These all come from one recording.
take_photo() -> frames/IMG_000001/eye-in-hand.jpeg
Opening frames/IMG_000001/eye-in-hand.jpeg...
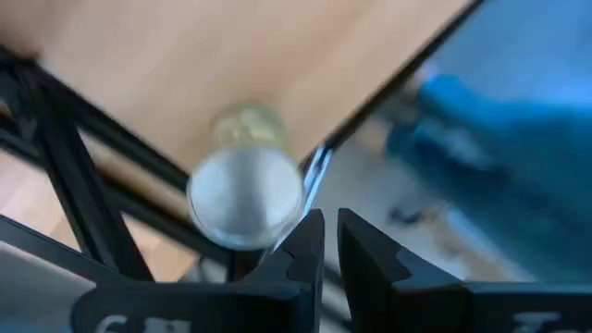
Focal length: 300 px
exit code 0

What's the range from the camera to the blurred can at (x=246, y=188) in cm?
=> approximately 17.3 cm
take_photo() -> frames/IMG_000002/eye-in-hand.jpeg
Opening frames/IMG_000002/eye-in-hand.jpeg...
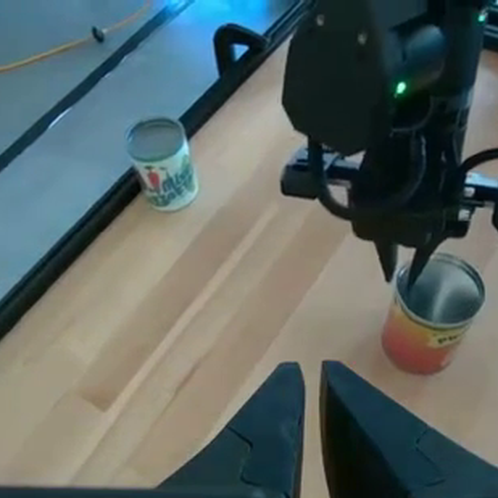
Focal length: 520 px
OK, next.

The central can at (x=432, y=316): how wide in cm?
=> approximately 6.1 cm
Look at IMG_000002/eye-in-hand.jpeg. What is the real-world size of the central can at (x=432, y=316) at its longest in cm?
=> approximately 10.9 cm
